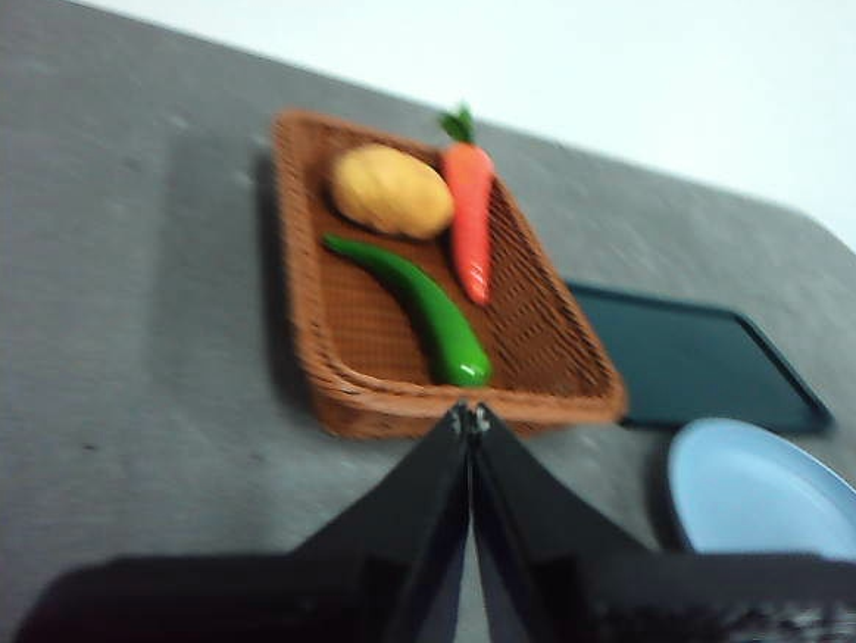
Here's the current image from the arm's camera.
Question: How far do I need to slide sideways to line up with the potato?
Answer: For the potato: 58 mm to the left.

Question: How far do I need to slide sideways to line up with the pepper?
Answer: For the pepper: 34 mm to the left.

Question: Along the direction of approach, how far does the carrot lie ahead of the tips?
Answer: Approx. 381 mm.

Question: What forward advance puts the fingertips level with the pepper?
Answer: The pepper: 280 mm.

